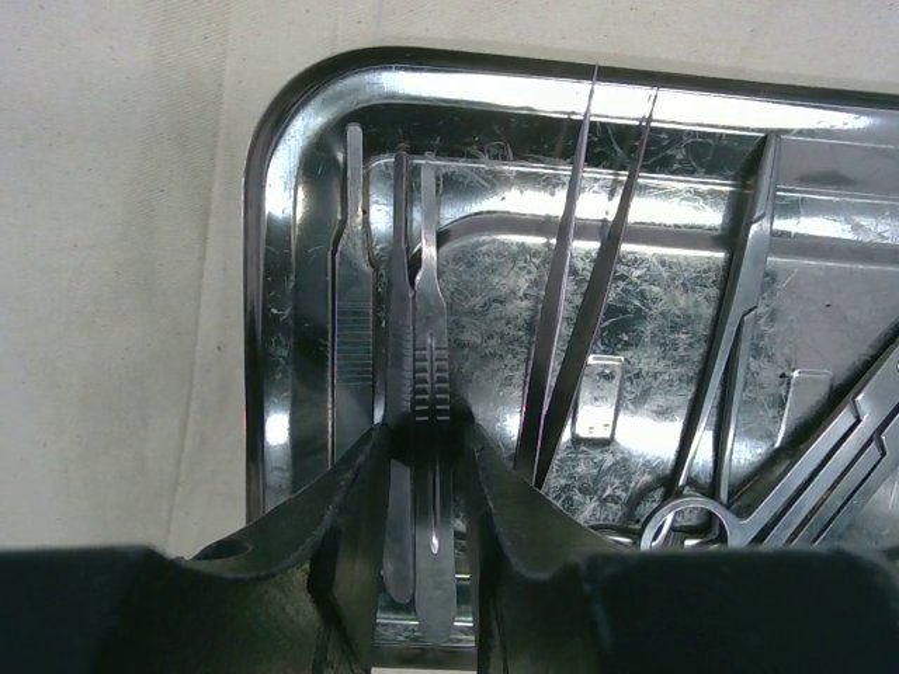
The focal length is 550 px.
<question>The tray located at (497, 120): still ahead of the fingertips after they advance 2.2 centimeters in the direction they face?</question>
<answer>Yes</answer>
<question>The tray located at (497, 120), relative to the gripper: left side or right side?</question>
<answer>Right for the tray located at (497, 120).</answer>
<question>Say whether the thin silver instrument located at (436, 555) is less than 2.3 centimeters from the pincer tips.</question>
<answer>No</answer>
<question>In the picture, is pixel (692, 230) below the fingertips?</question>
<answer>No.</answer>
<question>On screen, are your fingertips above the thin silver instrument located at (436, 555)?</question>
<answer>Yes.</answer>
